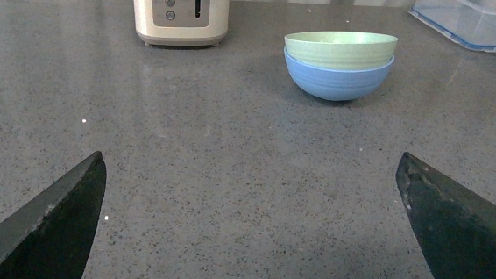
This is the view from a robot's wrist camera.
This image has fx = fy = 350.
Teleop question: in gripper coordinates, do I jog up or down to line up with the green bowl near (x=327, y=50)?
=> Down
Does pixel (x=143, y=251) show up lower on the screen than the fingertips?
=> Yes
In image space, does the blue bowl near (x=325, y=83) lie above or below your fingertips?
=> Above
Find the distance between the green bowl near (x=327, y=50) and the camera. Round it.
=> 39 centimetres
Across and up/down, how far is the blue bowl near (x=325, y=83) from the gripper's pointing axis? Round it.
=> 12 centimetres right, 13 centimetres down
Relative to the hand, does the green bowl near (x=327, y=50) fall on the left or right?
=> Right
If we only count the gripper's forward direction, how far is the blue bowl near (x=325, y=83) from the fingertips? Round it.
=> 28 centimetres
